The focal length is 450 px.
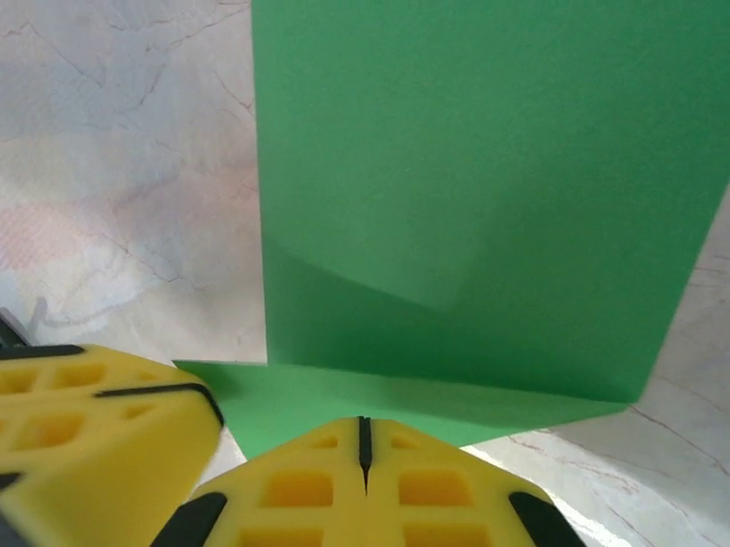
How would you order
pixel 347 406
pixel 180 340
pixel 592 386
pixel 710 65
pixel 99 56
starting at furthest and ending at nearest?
pixel 180 340, pixel 99 56, pixel 347 406, pixel 592 386, pixel 710 65

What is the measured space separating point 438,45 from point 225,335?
0.124 meters

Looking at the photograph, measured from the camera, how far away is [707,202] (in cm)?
6.7

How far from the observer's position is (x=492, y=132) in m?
0.084

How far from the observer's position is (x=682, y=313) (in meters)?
0.074

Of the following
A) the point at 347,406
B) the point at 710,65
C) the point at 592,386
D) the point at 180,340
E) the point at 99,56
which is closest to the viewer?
the point at 710,65

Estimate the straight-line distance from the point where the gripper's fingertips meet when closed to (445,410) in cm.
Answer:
2.5

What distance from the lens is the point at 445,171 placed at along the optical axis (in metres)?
0.092

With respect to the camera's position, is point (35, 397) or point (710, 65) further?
point (35, 397)

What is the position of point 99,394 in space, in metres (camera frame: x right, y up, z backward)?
(-0.056, -0.026, -0.096)

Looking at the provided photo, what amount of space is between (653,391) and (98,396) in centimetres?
11.1

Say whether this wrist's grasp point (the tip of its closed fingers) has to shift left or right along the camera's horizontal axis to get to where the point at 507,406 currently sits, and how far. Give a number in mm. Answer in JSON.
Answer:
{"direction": "right", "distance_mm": 31}

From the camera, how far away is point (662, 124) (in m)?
0.068

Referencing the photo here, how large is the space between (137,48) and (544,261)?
0.470ft

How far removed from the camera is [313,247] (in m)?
0.122

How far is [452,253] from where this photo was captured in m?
0.097

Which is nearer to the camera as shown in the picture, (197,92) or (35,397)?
(35,397)

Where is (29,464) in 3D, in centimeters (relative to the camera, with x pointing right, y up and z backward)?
(-5.7, -3.3, -7.6)

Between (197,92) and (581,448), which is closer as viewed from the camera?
(581,448)

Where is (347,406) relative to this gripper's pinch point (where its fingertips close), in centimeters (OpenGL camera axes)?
(-0.5, 0.1, -2.3)

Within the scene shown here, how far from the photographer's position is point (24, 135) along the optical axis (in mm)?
229

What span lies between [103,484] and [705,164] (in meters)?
0.113

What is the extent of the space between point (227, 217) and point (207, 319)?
0.048 m

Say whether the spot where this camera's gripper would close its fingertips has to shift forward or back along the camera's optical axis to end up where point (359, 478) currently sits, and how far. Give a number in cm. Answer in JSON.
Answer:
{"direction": "back", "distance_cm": 2.6}

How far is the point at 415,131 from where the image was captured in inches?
3.69

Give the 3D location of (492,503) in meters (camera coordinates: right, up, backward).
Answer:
(0.018, -0.031, -0.060)

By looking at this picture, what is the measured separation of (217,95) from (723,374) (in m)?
0.134
